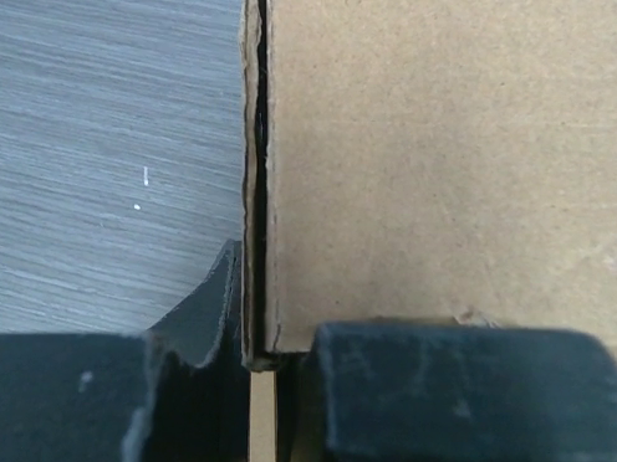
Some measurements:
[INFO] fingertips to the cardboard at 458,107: 9.3 cm
